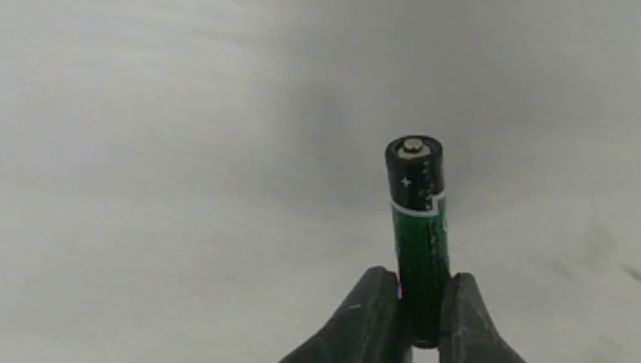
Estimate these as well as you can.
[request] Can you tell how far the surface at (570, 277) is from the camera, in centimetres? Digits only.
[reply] 17.4
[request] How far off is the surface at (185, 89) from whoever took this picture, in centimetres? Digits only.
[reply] 15.3
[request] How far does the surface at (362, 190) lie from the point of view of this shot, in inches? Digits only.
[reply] 6.4
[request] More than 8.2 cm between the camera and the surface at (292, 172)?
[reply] Yes.
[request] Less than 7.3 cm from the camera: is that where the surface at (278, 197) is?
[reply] No.
